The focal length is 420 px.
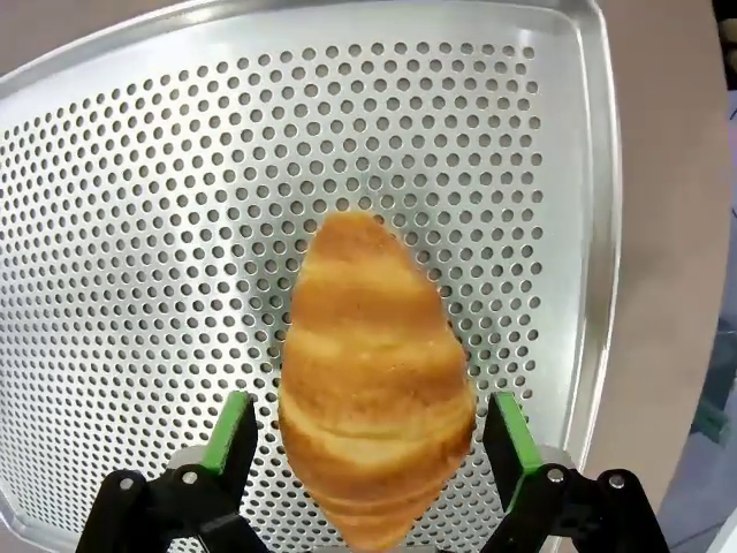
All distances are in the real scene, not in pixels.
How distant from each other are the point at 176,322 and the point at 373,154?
0.104 m

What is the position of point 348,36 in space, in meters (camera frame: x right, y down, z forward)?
(-0.008, -0.089, 0.131)

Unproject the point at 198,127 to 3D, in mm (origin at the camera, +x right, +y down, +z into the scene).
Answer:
(-64, -59, 141)

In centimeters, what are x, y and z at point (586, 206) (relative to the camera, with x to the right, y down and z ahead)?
(8.5, -3.1, 14.6)

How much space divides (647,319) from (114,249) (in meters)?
0.236

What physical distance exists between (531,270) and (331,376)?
0.294ft

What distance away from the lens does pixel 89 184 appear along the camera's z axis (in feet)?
0.472

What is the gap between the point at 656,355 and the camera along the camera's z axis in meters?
0.166

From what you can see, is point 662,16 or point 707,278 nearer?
point 662,16

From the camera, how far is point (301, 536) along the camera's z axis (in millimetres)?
191

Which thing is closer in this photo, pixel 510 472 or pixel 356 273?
pixel 510 472

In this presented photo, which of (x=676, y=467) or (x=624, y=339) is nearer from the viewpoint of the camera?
(x=624, y=339)

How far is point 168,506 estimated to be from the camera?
0.262 feet

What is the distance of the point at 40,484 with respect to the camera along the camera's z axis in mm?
192

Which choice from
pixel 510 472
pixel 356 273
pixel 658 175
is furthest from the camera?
pixel 658 175

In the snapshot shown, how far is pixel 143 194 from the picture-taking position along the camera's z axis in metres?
0.145

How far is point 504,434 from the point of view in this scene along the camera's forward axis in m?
0.113

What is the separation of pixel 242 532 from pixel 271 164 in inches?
4.66

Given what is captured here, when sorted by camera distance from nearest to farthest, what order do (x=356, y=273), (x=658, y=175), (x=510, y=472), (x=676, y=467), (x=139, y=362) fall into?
(x=510, y=472)
(x=356, y=273)
(x=658, y=175)
(x=139, y=362)
(x=676, y=467)

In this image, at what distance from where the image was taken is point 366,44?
0.132m

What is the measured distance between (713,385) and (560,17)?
0.959 m

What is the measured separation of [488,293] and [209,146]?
121 millimetres

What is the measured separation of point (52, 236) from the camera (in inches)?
5.89
